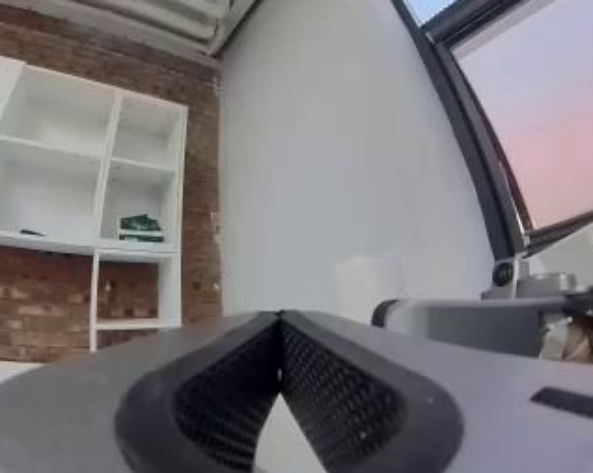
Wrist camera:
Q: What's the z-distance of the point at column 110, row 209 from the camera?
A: ~1.054 m.
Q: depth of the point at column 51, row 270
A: ~0.930 m.
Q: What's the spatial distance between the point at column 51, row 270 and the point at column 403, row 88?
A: ~1.445 m.
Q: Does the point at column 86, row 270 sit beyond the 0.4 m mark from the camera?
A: Yes.
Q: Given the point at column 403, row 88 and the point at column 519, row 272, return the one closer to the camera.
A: The point at column 519, row 272.
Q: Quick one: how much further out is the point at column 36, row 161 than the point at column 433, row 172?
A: ~0.123 m.
